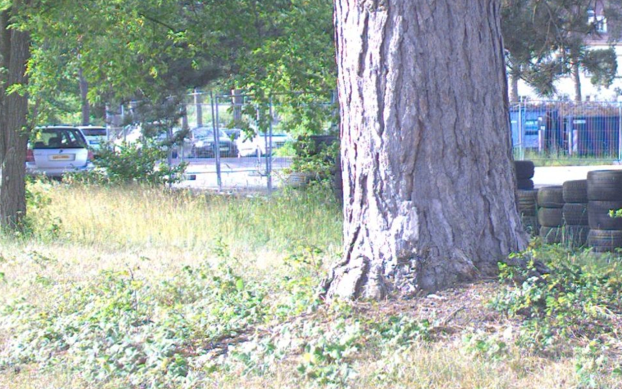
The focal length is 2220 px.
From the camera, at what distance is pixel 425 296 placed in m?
11.4

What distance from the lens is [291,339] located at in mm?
11239

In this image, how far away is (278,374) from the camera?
10.0m

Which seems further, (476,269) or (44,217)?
(44,217)

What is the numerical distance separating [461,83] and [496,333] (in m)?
1.47

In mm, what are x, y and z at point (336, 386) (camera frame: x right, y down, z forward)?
(111, 825, 9600)

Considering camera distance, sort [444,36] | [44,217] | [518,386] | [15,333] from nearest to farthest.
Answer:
[518,386] → [444,36] → [15,333] → [44,217]

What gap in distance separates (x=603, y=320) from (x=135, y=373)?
2.30 meters

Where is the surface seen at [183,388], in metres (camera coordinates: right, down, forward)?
(-0.57, 0.87, 10.04)

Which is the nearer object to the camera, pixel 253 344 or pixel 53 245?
pixel 253 344

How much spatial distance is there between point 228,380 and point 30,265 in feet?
28.0

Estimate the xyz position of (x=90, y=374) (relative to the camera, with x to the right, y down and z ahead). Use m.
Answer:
(-1.03, 0.83, 10.39)

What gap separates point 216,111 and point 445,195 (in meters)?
31.3

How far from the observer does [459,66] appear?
1157 centimetres

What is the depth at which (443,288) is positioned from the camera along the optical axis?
1138 centimetres

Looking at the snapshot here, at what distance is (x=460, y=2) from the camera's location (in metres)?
11.6

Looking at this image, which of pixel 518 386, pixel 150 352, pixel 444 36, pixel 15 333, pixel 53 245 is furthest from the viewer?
pixel 53 245

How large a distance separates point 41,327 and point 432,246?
2824 millimetres

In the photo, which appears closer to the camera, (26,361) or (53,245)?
(26,361)

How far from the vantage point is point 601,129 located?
7126 centimetres

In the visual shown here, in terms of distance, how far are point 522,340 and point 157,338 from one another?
79.3 inches

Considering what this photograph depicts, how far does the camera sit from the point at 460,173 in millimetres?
11592

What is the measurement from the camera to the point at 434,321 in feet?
36.2
